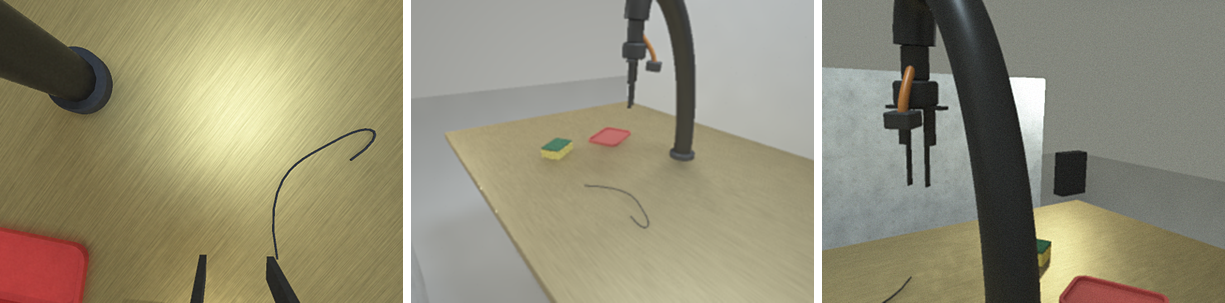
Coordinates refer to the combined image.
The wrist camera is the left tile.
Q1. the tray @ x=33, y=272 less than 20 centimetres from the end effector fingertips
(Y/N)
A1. N

